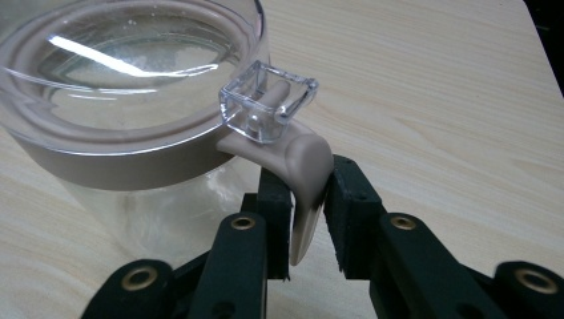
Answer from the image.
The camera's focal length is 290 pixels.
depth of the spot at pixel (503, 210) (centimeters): 18.2
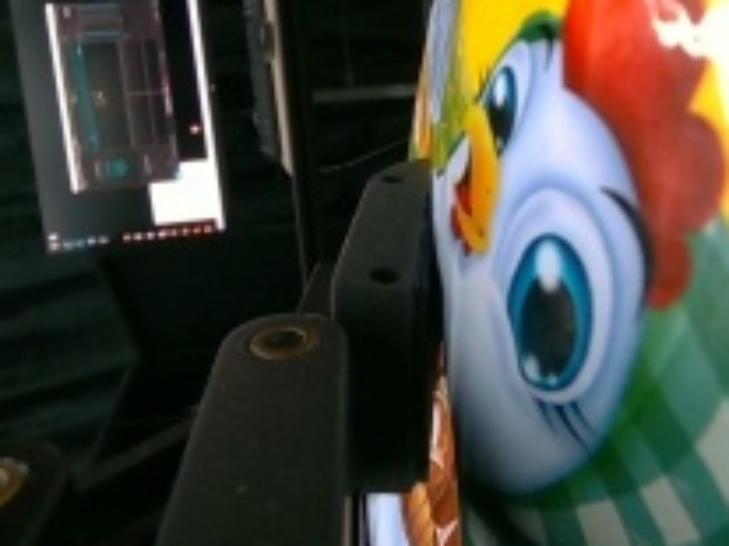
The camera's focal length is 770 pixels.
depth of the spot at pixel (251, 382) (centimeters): 8.5
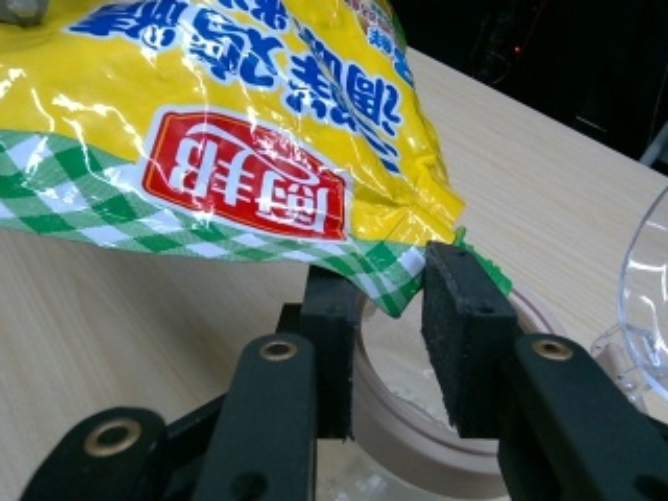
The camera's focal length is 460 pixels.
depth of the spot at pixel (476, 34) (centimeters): 160.5
